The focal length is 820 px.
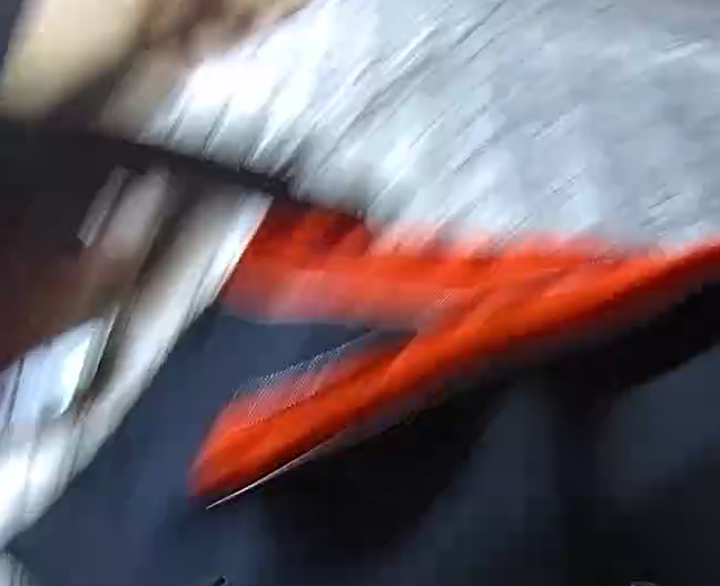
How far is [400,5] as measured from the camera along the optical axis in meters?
0.75

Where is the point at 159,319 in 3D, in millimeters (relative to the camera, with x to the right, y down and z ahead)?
(-108, 12, 438)

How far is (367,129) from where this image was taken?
21.10 inches

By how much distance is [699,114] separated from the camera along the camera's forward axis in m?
0.42

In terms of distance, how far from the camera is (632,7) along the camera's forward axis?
57.6cm

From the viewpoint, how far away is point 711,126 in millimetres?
406

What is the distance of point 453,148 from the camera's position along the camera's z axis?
0.47 metres

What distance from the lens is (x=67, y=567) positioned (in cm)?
28.9

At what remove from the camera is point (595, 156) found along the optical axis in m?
0.42

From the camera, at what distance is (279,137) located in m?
0.57
